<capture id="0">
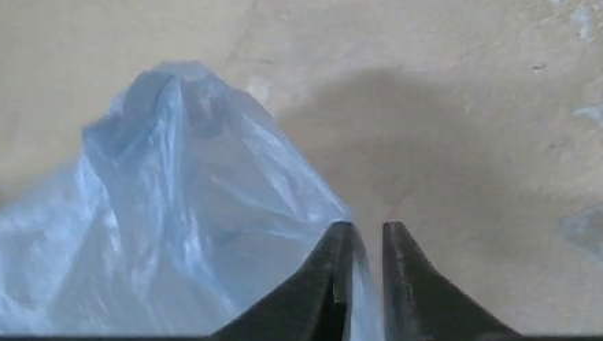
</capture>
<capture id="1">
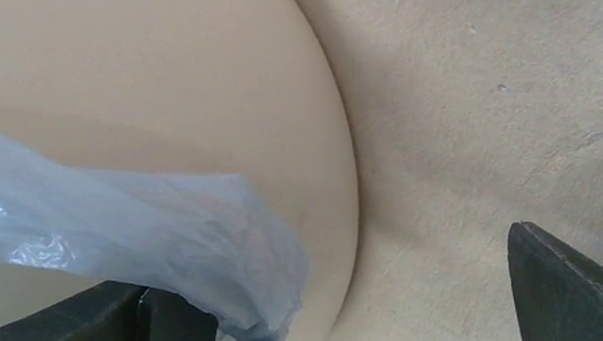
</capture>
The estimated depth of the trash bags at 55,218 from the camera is 10.6 centimetres.
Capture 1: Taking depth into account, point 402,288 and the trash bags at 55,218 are 13.4 centimetres apart.
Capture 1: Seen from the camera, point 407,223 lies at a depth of 20.0 centimetres.
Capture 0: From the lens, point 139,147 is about 21.0 centimetres away.
